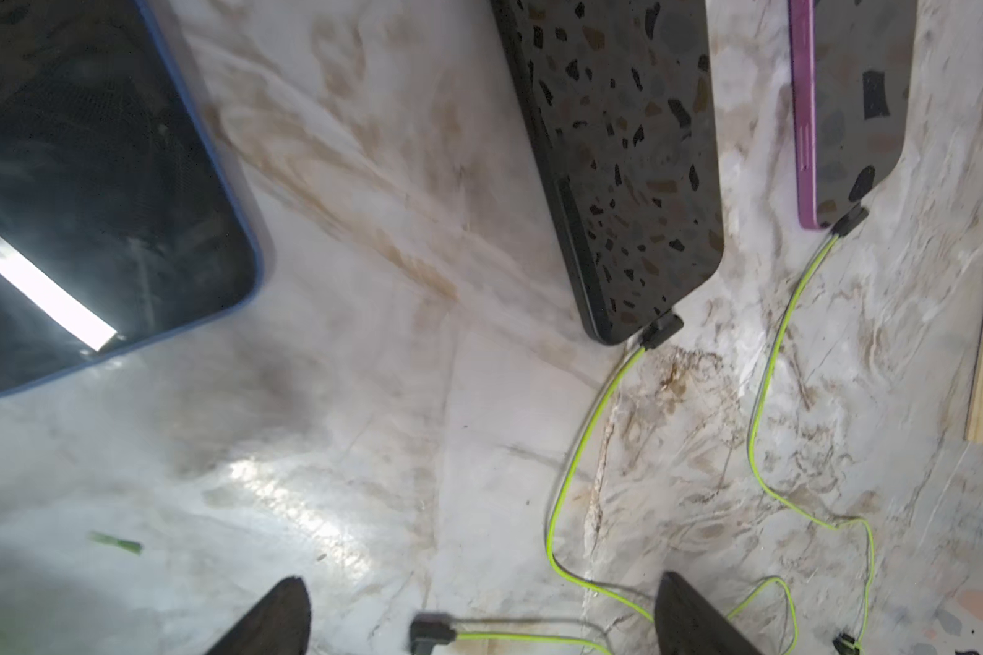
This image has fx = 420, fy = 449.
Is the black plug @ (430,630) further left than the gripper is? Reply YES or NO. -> YES.
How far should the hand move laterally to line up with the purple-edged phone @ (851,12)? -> Something like 14.7 centimeters right.
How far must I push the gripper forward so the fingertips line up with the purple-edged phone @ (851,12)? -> Looks like 14.5 centimeters.
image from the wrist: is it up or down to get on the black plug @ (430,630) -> Down, in the image.
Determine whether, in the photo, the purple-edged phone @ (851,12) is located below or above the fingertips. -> In the photo, the purple-edged phone @ (851,12) is above the fingertips.
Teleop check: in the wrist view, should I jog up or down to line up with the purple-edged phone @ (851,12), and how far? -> Moving 13.0 centimeters up aligns it.
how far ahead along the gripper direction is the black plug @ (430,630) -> 4.5 centimeters more.
